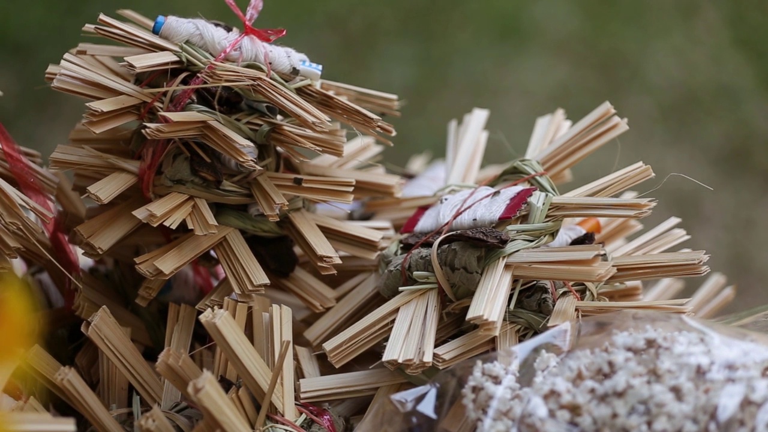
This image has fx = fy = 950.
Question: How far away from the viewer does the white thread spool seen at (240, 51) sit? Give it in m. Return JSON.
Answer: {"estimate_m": 0.340}

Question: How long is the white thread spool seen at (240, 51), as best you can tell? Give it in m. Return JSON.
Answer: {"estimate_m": 0.062}

